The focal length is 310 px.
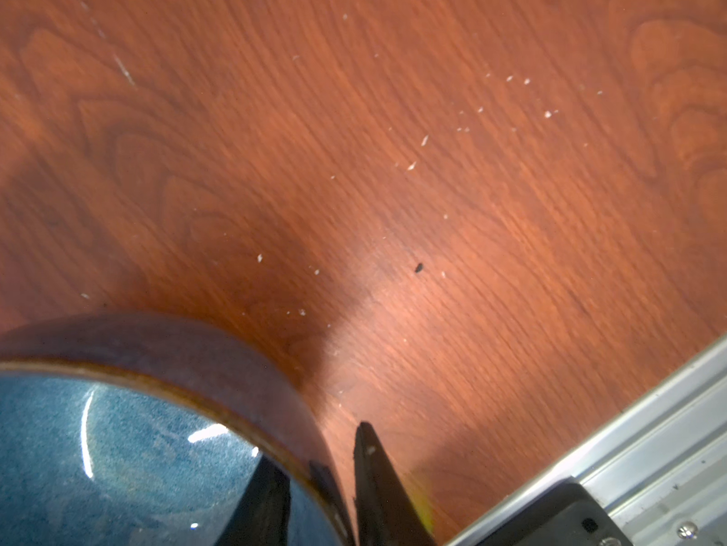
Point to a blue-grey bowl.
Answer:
(45, 449)

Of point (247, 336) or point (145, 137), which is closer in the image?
point (145, 137)

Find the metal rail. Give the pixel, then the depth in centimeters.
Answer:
(659,426), 17.8 centimeters

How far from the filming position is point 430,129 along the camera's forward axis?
119 millimetres

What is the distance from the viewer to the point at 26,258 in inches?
4.01

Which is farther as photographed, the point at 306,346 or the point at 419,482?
the point at 419,482

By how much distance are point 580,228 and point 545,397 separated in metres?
0.077

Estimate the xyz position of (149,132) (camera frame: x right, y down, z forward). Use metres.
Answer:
(-0.078, -0.048, 0.100)

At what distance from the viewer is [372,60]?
0.109 meters

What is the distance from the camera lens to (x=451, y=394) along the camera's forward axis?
153 mm

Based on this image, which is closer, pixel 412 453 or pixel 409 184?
pixel 409 184

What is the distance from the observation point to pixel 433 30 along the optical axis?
11.0 cm

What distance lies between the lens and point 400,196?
124mm

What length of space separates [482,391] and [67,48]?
0.687 ft

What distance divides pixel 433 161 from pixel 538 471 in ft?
0.508

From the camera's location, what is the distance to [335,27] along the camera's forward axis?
0.104 m

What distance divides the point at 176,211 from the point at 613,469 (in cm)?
24.3

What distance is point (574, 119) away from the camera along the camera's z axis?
0.129 metres

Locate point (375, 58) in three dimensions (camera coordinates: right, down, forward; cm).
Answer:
(0.4, -7.1, 10.9)
